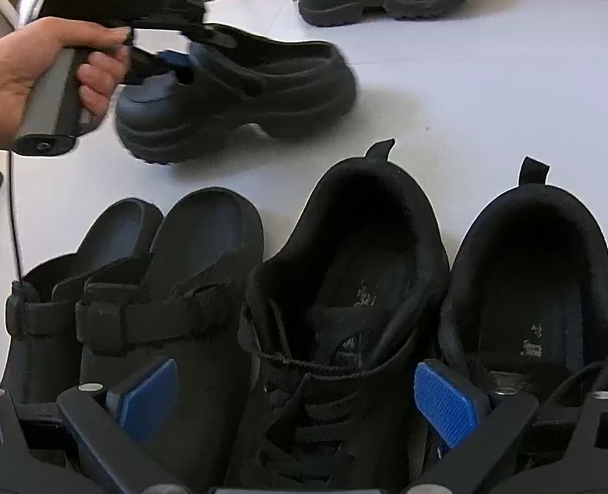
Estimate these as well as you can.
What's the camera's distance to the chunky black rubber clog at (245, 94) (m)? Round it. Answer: Approximately 0.40 m.
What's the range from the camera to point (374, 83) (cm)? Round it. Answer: 48 cm, roughly.
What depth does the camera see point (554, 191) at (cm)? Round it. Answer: Its depth is about 21 cm.
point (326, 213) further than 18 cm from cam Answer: Yes.
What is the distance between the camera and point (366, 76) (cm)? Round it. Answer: Its depth is about 50 cm.
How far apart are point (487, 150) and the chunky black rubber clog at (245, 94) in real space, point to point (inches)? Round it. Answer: Around 9 in, point to point.
